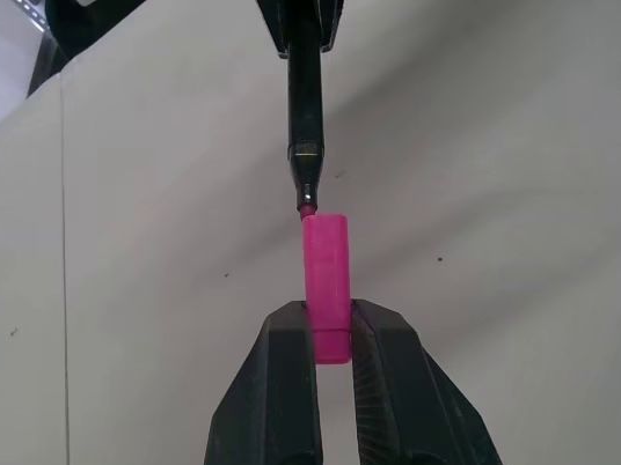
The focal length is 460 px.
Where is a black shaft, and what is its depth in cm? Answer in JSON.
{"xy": [304, 63], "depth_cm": 12.7}
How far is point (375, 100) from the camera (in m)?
0.246
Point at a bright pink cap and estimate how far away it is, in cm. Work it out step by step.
Pixel: (324, 230)
Edge pixels: (324, 216), (331, 364)
Apparent size = sqrt((331 - 324)^2 + (364 - 216)^2) = 148 px
True size: about 3.3 cm
Distance from the camera = focal length * true size / apparent size = 460 * 3.3 / 148 = 10.3 cm
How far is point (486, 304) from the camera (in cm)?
17.3
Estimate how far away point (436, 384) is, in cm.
6.9
